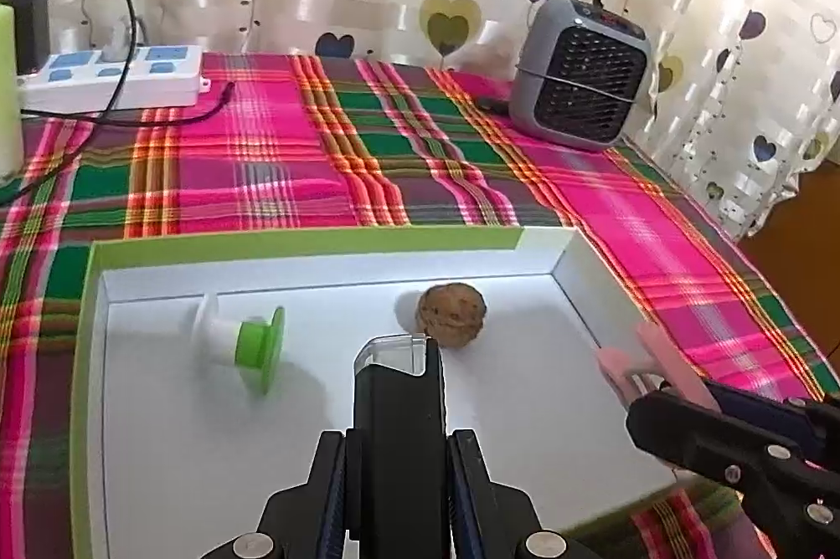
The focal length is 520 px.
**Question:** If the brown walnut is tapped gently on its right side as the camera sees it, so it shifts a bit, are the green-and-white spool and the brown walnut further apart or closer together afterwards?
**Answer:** closer together

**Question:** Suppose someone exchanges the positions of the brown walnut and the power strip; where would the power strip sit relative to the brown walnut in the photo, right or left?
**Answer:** right

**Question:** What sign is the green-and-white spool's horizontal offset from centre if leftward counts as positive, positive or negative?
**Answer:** positive

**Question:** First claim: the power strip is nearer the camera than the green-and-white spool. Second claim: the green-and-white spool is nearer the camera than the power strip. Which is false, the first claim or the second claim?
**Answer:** the first claim

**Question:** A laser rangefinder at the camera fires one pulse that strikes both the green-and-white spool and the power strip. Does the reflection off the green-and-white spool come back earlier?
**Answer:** yes

